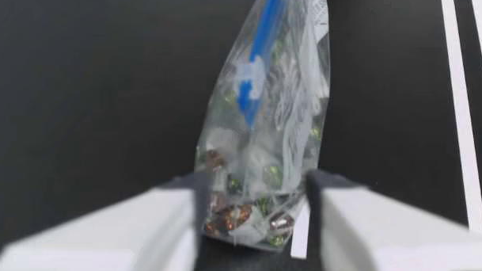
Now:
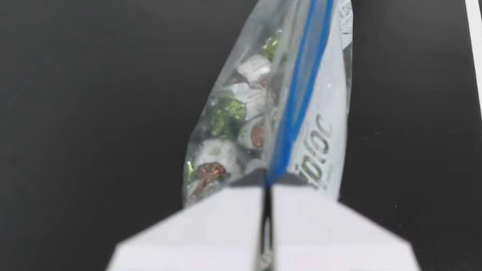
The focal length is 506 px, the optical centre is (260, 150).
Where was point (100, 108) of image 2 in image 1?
[113, 103]
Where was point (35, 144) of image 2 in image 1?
[57, 136]
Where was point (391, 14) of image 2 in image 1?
[372, 10]
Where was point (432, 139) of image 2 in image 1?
[409, 123]
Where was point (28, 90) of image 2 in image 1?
[48, 88]
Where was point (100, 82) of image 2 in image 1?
[111, 79]
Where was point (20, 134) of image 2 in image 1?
[43, 127]
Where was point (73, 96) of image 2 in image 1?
[88, 92]
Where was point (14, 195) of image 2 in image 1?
[42, 181]
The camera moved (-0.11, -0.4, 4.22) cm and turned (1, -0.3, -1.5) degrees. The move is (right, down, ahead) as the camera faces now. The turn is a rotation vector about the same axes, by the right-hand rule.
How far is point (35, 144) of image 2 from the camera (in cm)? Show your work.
Match in image 1: (57, 136)
Lens distortion: small
With the camera's turn undone = (57, 136) rotated by (-1, 0.3, 1.5) degrees = (60, 140)
Disparity in x = 60 - 35 = 25 px
Pixels from centre = 60 - 260 = -200 px
Depth = (focal length * move right - pixels from centre * move ahead) / disparity = (506 * (-0.11) - (-200) * 4.22) / 25 = (-55.66 - (-844)) / 25 = 788.34 / 25 = 31.5 cm
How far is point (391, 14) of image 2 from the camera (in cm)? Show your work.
Match in image 1: (372, 10)
Lens distortion: small
With the camera's turn undone = (372, 10) rotated by (-1, 0.3, 1.5) degrees = (378, 22)
Disparity in x = 378 - 391 = -13 px
Pixels from centre = 378 - 260 = 118 px
Depth = (focal length * move right - pixels from centre * move ahead) / disparity = (506 * (-0.11) - 118 * 4.22) / (-13) = (-55.66 - 497.96) / (-13) = -553.62 / (-13) = 42.6 cm
